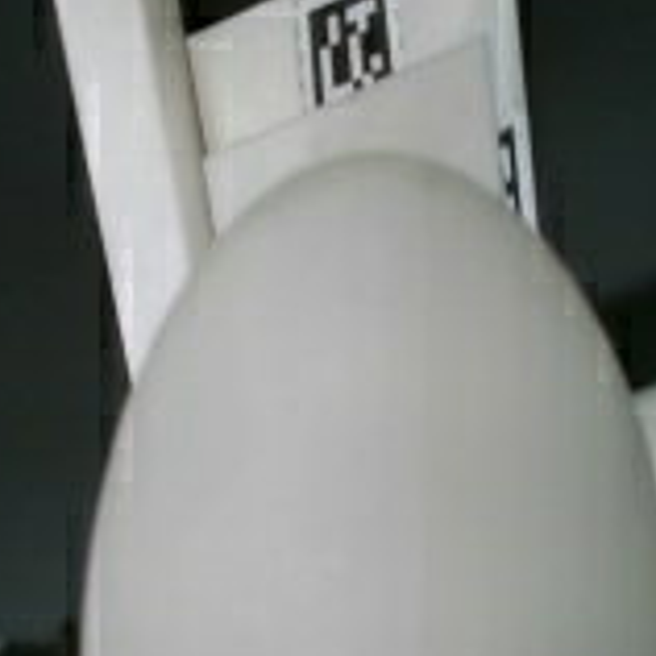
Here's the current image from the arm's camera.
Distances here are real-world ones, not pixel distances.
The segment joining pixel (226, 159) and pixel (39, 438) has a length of 112 mm.
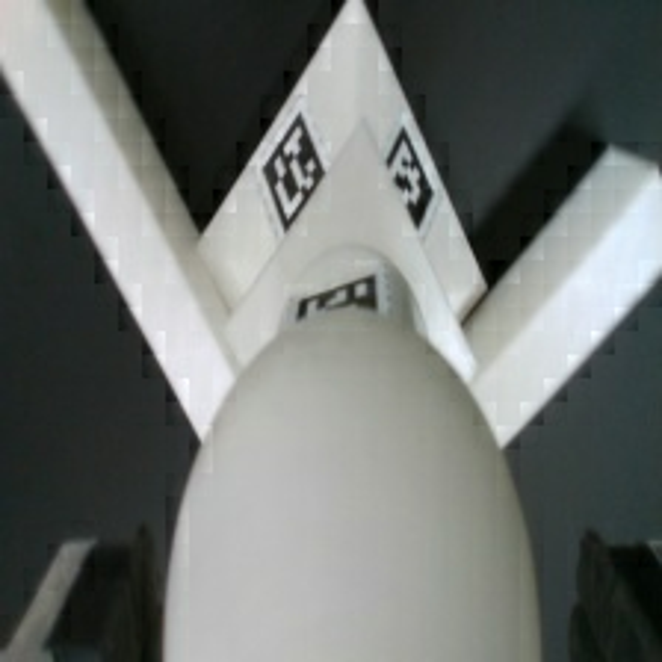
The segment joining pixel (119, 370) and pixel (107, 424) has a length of 16 mm.
